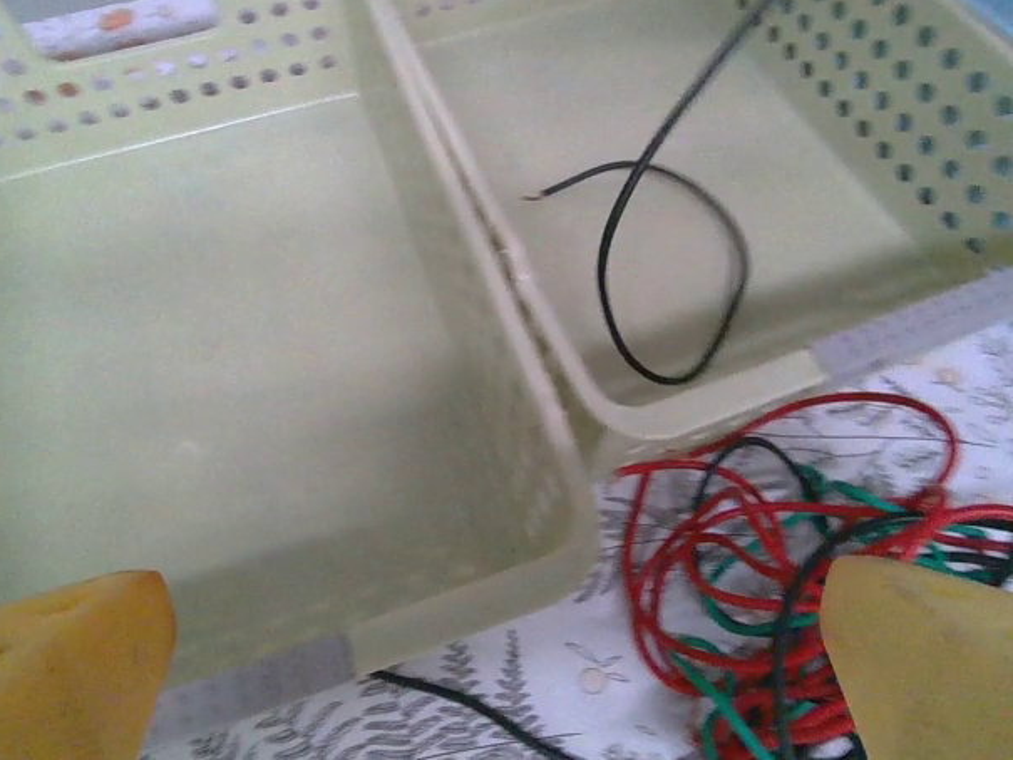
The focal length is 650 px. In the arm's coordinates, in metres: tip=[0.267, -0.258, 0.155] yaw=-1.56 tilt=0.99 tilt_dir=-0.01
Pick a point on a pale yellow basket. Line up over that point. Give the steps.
Pale yellow basket: pixel (854, 136)
Where the gripper would land: (481, 681)
Error right in the image ≈ 0.177 m
Error up in the image ≈ 0.230 m
Image right, in the arm's axes = (cos(yaw), sin(yaw)) = (cos(-1.56), sin(-1.56)) = (0.011, -1.000)
Image up, in the arm's axes = (-sin(yaw), cos(yaw)) = (1.000, 0.011)
Move = error right · image right + error up · image up = 0.177 · (0.011, -1.000) + 0.230 · (1.000, 0.011) = (0.232, -0.174) m
New position = tip + move = (0.267, -0.258) + (0.232, -0.174) = (0.499, -0.432) m
Distance to move = √(0.232² + (-0.174)²) = 0.290 m
Lined up before moving (within 0.02 m)? 0.290 ≥ 0.02, so no
